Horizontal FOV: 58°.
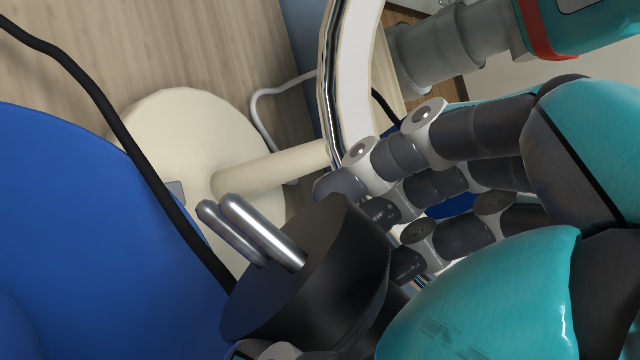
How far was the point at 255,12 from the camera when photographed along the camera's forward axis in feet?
1.658

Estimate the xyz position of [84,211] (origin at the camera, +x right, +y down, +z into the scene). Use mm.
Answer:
(-101, 14, 249)

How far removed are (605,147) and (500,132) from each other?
0.028m

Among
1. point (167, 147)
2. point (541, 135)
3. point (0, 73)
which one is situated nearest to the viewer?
point (541, 135)

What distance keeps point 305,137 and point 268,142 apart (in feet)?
0.197

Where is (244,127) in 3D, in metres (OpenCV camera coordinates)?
(-0.056, -0.039, 0.426)

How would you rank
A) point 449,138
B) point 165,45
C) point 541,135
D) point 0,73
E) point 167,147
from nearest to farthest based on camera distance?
point 541,135, point 449,138, point 0,73, point 167,147, point 165,45

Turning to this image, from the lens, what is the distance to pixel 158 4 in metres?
0.417

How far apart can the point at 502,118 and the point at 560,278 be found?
42mm

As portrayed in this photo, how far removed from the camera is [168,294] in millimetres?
263

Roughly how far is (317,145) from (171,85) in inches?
5.45

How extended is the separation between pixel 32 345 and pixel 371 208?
0.235m

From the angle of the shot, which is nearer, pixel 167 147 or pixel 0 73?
pixel 0 73

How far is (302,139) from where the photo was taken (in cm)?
51.3

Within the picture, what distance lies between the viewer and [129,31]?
0.390 meters

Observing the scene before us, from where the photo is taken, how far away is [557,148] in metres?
0.071

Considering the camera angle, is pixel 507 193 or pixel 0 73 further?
pixel 0 73

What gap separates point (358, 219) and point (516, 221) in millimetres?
31

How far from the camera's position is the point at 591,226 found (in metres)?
0.062

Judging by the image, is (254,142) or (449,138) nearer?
(449,138)

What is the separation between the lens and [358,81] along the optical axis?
306mm

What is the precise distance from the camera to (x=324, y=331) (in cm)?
10.0

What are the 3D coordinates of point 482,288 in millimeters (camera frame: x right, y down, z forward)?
(16, 11, 59)
